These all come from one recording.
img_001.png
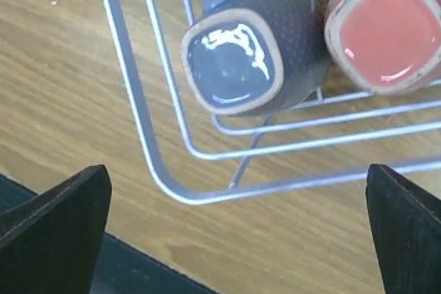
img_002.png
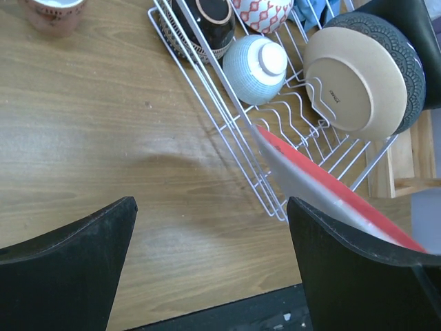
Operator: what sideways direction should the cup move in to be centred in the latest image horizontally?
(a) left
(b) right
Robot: b
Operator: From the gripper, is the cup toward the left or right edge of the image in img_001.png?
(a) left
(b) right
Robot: b
